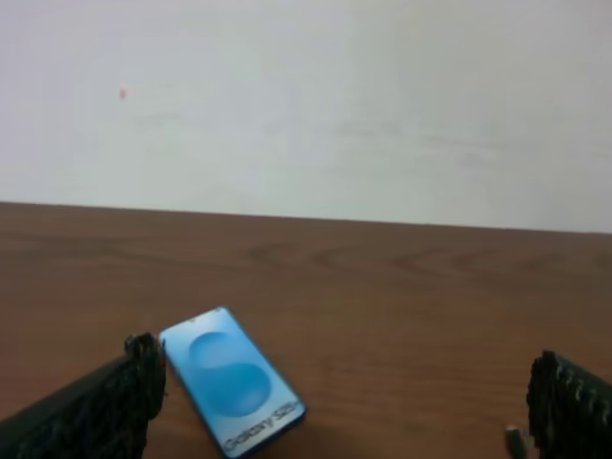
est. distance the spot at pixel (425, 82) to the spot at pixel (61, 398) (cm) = 55
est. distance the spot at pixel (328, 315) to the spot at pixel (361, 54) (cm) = 32
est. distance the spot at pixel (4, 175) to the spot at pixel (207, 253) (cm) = 30
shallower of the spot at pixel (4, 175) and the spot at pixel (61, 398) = spot at pixel (61, 398)
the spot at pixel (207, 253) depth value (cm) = 55
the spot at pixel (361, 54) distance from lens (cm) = 52
